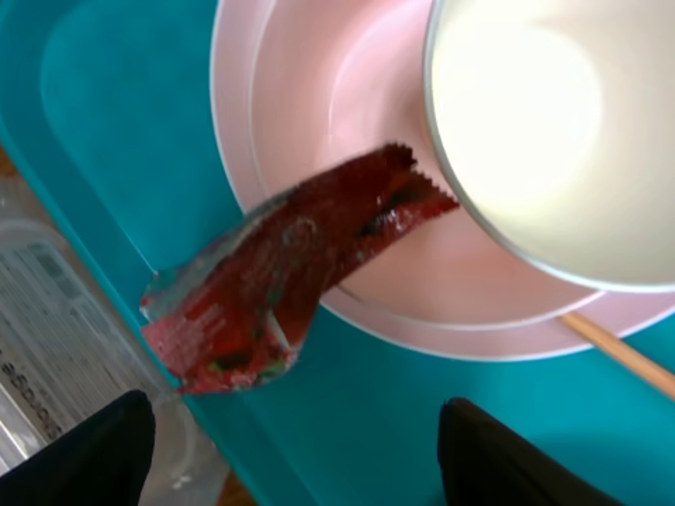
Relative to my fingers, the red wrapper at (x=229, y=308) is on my left.
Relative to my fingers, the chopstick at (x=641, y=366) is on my right.
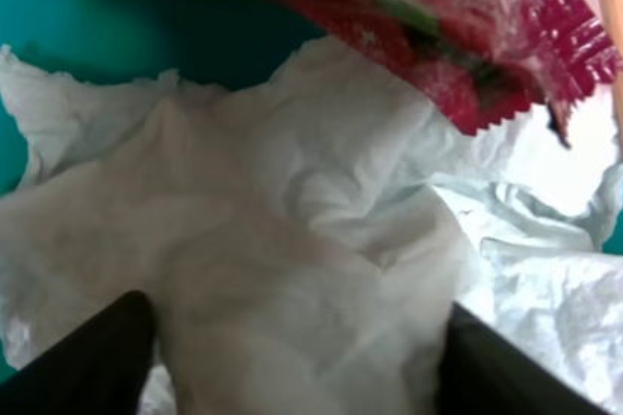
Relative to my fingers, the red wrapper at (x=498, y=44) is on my right.
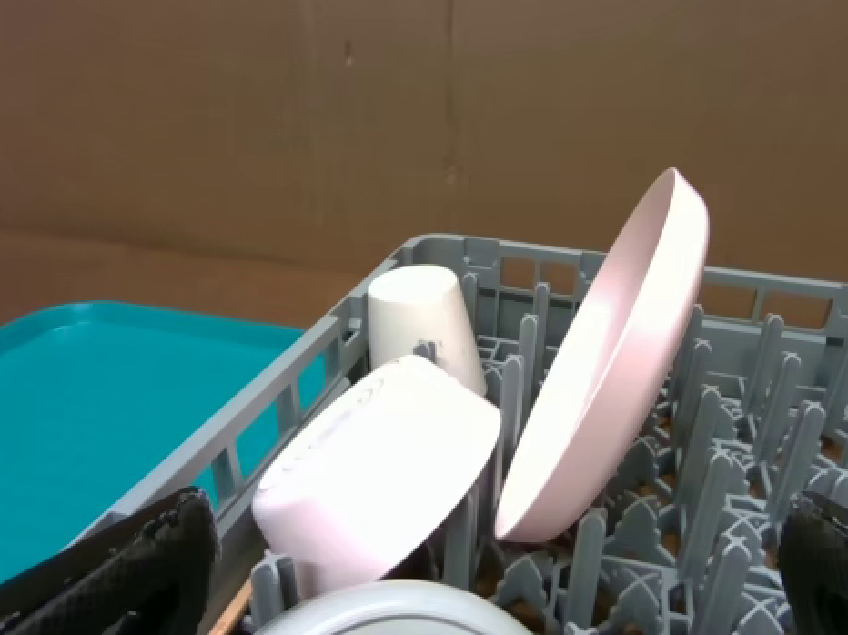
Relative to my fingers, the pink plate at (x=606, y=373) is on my right.
